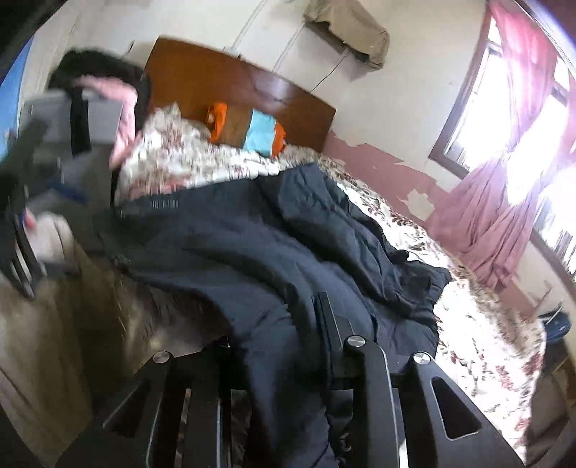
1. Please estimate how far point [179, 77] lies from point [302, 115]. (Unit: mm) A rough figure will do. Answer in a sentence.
Measured point to point, point [179, 77] and point [302, 115] are 952 millimeters apart.
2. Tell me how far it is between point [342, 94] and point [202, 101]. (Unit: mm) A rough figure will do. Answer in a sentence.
Measured point to point, point [342, 94] and point [202, 101] are 1239 millimeters apart.
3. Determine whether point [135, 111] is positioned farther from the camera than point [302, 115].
no
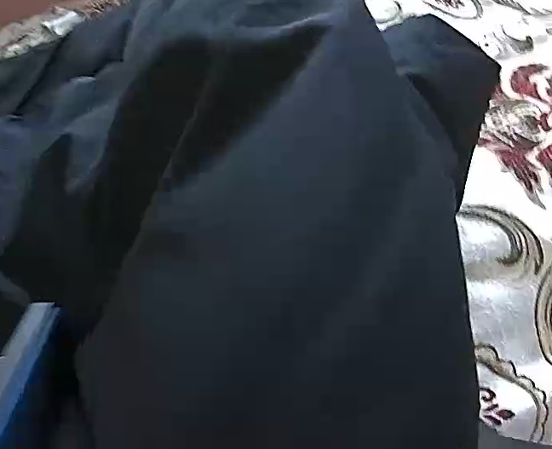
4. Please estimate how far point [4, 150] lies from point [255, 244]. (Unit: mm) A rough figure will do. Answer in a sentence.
Measured point to point, point [4, 150] and point [255, 244] are 104 millimeters apart.
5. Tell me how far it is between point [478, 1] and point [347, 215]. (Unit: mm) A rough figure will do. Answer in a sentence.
Measured point to point, point [478, 1] and point [347, 215] are 453 millimeters apart.
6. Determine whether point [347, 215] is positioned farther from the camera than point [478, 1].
no
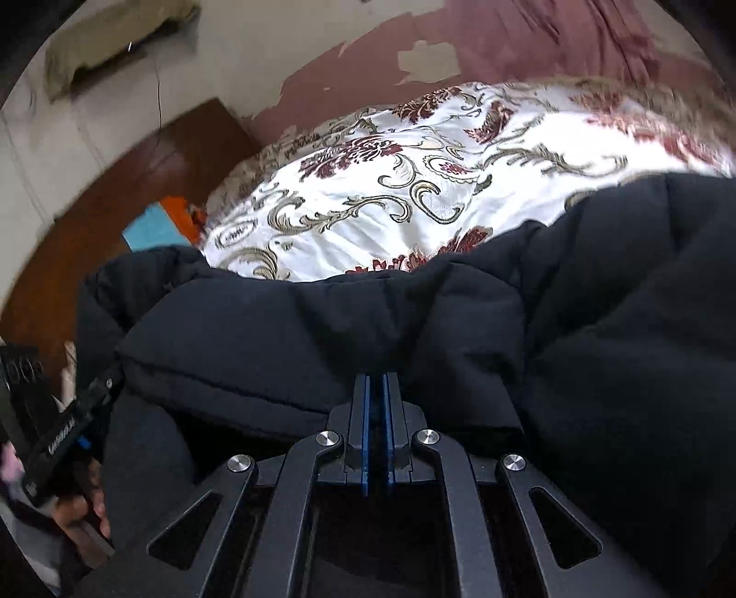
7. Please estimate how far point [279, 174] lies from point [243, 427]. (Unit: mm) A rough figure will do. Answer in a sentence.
Measured point to point, point [279, 174] and point [243, 427] are 459 millimeters apart.
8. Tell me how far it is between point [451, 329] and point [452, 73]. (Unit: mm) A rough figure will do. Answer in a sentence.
Measured point to point, point [451, 329] and point [452, 73] are 1022 millimeters apart.
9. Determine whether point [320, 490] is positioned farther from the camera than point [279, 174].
no
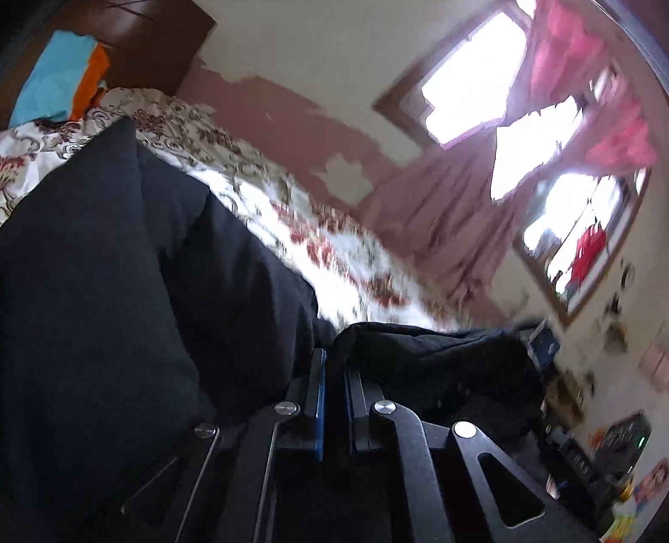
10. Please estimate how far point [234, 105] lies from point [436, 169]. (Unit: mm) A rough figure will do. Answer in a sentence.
Measured point to point, point [234, 105] and point [436, 169] are 918 millimeters apart.
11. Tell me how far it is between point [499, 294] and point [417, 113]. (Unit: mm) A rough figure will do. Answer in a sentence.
Measured point to point, point [499, 294] and point [417, 113] are 978 millimeters apart.
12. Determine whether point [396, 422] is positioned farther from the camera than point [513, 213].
no
